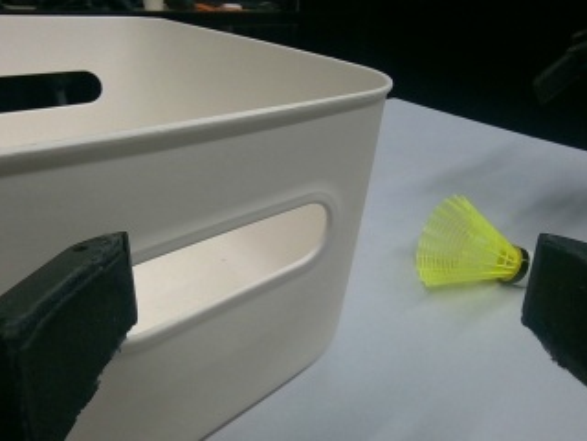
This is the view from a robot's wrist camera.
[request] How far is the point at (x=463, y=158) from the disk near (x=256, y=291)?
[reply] not in this picture
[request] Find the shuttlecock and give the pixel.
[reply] (x=466, y=247)
